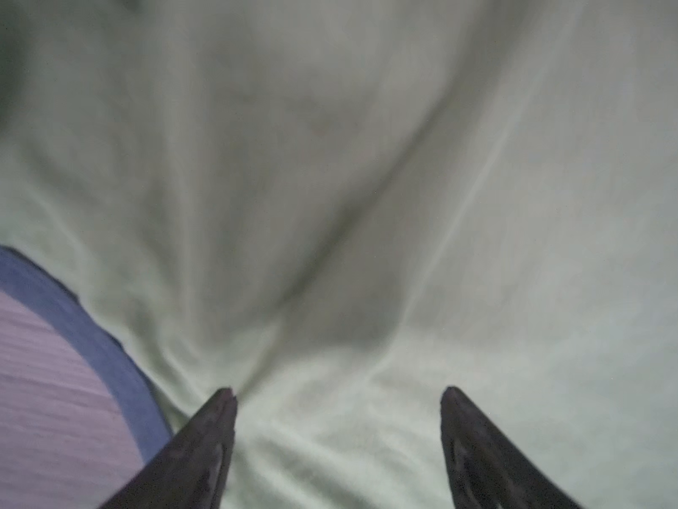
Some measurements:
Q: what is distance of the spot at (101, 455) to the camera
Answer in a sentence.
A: From where the picture was taken, the spot at (101, 455) is about 5.4 inches away.
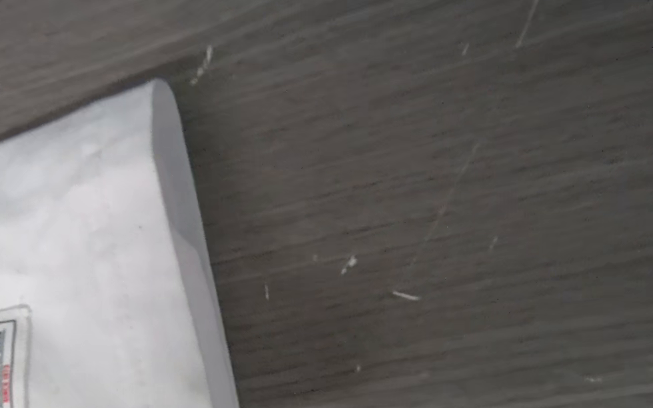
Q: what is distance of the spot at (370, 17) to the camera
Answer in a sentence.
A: From where the picture was taken, the spot at (370, 17) is about 5.4 inches away.
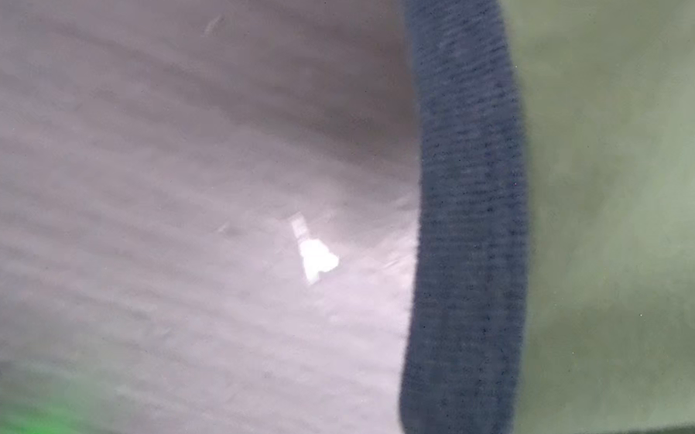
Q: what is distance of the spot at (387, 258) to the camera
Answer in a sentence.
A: From where the picture was taken, the spot at (387, 258) is about 6.3 inches away.
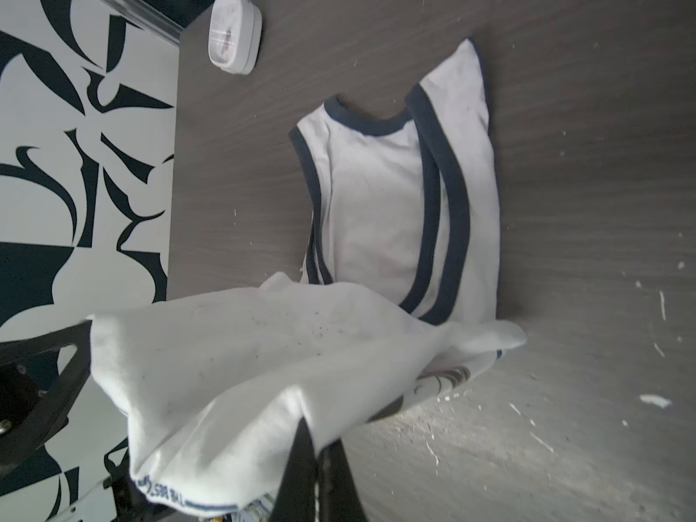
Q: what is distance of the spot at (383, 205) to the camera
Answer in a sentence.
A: From where the picture was taken, the spot at (383, 205) is about 12.7 inches away.
